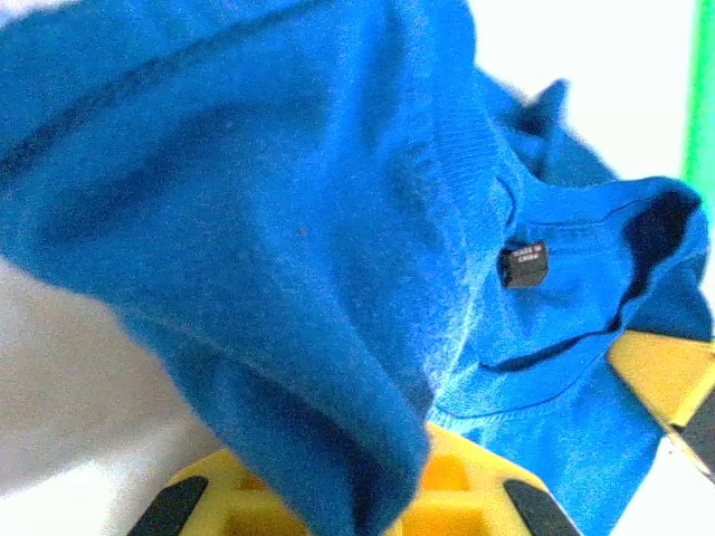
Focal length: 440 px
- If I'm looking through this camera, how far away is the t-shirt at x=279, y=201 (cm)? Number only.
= 7.2
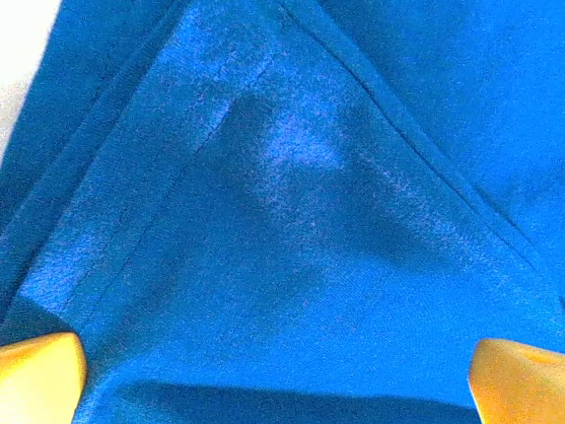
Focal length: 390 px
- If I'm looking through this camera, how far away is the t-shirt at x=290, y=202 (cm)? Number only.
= 10.4
